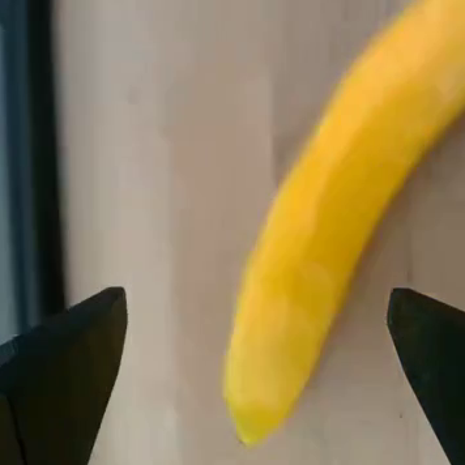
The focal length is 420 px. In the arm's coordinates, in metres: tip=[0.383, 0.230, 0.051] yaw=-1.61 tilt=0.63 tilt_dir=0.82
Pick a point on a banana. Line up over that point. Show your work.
Banana: pixel (457, 46)
Where the gripper would land: (282, 306)
Offset right in the picture ≈ 0.047 m
Offset up in the picture ≈ 0.066 m
Picture right, in the arm's axes = (cos(yaw), sin(yaw)) = (cos(-1.61), sin(-1.61)) = (-0.039, -0.999)
Picture up, in the arm's axes = (-sin(yaw), cos(yaw)) = (0.999, -0.039)
Move = offset right × picture right + offset up × picture up = 0.047 × (-0.039, -0.999) + 0.066 × (0.999, -0.039) = (0.064, -0.050) m
Goal = tip + move = (0.383, 0.230) + (0.064, -0.050) = (0.447, 0.180) m
Distance to move = √(0.064² + (-0.050)²) = 0.081 m
Lined up already (within 0.02 m)? 0.081 ≥ 0.02, so no
